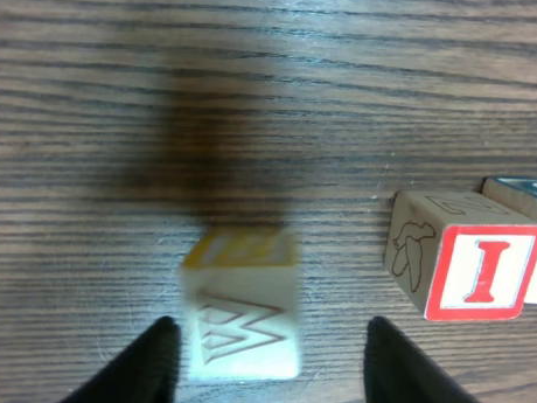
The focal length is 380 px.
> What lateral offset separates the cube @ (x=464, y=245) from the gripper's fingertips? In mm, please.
Right 53 millimetres
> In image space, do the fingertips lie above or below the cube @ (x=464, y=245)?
Below
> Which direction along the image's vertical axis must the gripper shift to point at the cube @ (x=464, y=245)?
Up
